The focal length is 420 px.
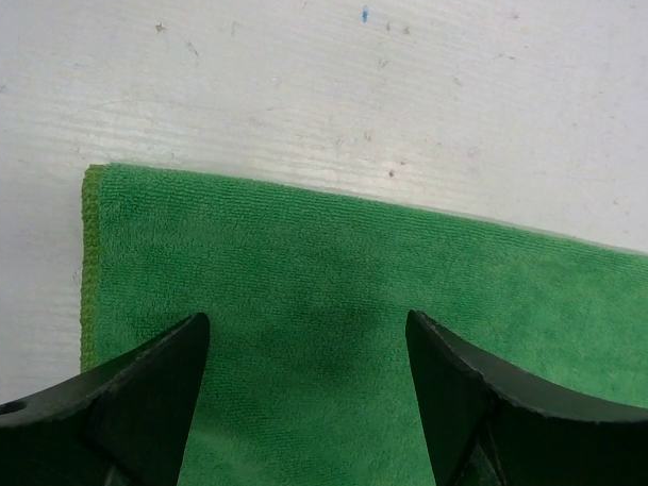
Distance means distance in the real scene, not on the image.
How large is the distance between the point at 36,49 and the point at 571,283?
0.238 metres

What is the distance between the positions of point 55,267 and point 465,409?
0.463 ft

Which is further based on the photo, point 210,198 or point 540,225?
point 540,225

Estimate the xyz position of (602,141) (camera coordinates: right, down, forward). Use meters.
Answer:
(0.133, -0.048, 0.195)

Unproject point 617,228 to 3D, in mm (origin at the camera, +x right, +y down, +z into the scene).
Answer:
(145, -7, 201)

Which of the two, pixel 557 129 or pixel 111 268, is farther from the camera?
pixel 557 129

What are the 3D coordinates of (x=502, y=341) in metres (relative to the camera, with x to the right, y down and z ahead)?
(0.081, 0.045, 0.185)

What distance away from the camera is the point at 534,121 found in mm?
186

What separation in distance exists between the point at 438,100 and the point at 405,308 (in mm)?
89

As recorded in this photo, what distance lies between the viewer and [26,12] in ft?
0.457

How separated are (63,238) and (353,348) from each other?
0.115m

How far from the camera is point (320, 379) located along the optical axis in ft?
0.542

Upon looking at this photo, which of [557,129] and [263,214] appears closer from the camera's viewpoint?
[263,214]

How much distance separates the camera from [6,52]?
139mm

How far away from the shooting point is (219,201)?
150 mm

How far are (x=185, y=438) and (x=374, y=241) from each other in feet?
0.313

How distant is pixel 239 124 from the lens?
15.7 centimetres

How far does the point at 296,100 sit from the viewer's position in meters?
0.161

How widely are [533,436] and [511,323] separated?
13.8cm

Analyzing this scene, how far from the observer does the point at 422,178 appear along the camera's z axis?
17.5cm

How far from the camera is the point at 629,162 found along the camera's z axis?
0.199m
